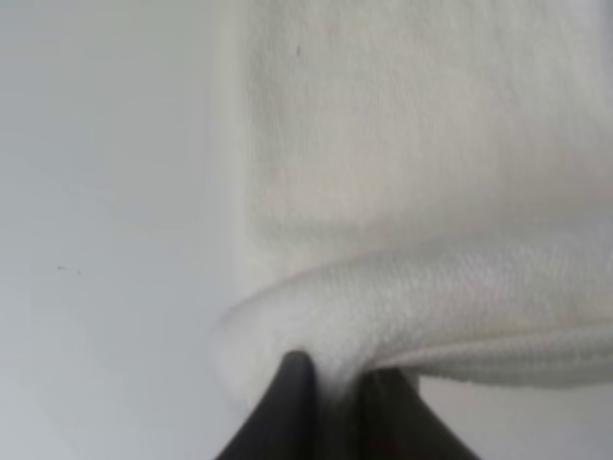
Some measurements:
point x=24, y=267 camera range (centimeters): 27.7
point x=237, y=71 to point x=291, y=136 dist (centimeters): 4.3
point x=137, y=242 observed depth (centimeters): 27.6
